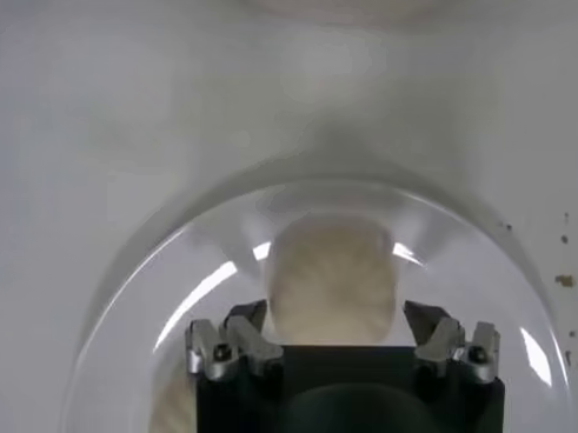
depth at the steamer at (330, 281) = 25 cm
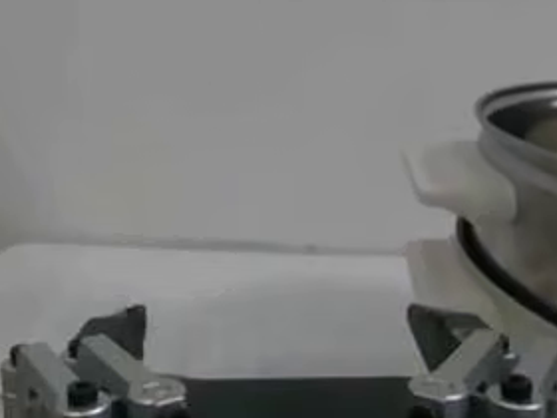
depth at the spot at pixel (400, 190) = 69 cm
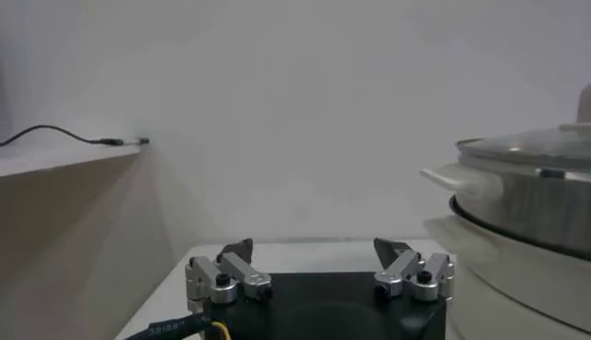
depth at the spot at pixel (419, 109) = 59 cm
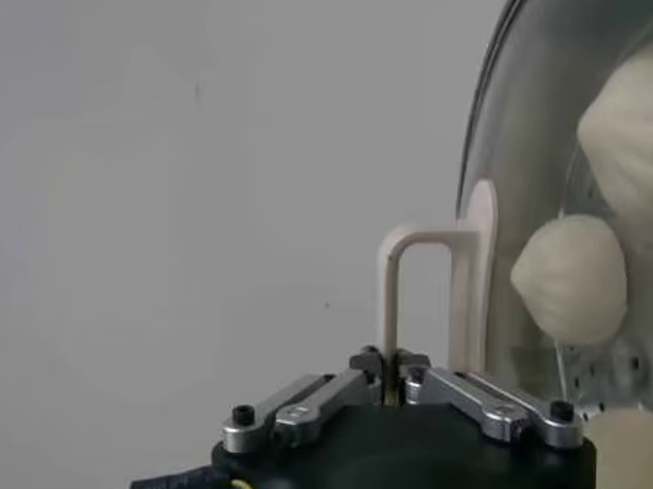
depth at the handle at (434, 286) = 52 cm
